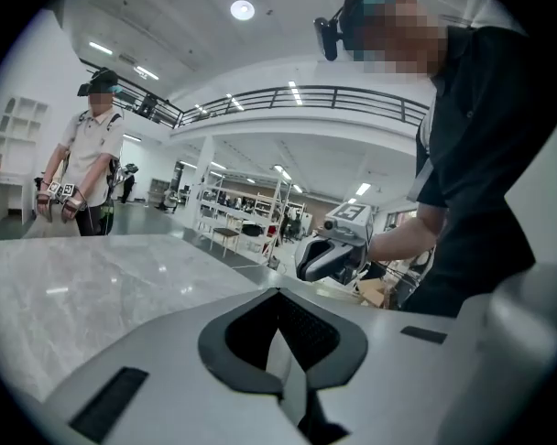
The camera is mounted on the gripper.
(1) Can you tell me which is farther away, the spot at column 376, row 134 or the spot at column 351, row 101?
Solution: The spot at column 351, row 101
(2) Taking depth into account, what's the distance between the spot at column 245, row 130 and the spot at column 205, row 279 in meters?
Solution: Approx. 2.90 m
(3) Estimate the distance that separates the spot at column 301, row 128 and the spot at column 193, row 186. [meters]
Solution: Approx. 2.78 m
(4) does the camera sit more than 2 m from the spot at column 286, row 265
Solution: Yes
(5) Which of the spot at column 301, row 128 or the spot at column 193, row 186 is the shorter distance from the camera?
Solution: The spot at column 301, row 128
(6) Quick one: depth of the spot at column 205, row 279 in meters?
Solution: Approx. 0.43 m
